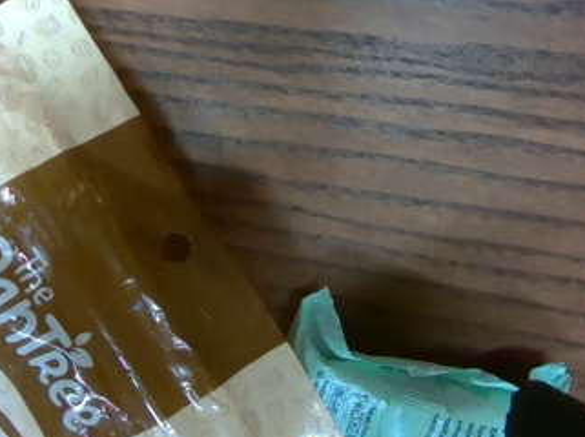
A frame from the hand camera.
What is the full left/right, up/down, forward/back move of the jaws toward the crinkly pale-green plastic packet in inches?
1.9 inches right; 1.5 inches down; 1.5 inches forward

